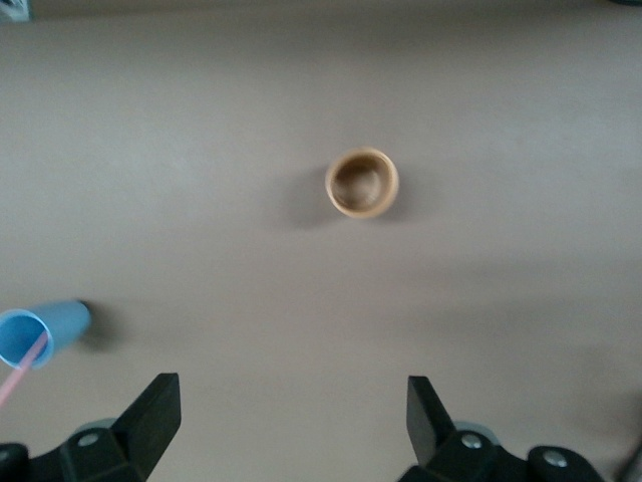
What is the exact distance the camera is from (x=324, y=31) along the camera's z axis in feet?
1.828

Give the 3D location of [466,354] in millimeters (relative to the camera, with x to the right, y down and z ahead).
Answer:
(226, 177, 610)

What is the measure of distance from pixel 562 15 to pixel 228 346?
2.287ft

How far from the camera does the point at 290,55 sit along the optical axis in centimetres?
56.2

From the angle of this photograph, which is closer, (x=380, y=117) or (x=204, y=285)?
(x=380, y=117)

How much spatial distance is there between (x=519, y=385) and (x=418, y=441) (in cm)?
58.0

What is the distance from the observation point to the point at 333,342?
0.613 meters

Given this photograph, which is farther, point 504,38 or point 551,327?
point 551,327

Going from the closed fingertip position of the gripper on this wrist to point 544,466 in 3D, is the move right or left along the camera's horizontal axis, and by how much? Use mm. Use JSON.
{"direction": "right", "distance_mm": 64}

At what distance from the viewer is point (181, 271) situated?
23.81 inches

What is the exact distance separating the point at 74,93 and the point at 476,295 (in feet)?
2.239

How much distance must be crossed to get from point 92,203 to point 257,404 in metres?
0.409

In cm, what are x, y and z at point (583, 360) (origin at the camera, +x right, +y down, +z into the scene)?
(41.0, 18.7, 60.7)

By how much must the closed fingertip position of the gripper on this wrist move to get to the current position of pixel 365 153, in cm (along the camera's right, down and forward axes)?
(6.1, -16.6, 29.9)

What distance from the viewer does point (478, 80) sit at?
1.840 feet

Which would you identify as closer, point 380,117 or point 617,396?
point 380,117

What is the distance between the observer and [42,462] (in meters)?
0.104

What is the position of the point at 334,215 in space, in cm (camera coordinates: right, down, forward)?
(1.7, -4.1, 58.9)

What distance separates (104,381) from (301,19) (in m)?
0.642

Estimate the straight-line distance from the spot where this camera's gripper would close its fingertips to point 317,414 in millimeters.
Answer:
514

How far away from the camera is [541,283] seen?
594mm

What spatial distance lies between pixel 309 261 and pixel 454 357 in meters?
0.276

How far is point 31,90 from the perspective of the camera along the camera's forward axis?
0.576 meters

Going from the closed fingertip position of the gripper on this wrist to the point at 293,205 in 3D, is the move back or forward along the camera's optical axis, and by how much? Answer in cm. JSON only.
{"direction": "forward", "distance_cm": 42.5}

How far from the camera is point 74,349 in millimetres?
625
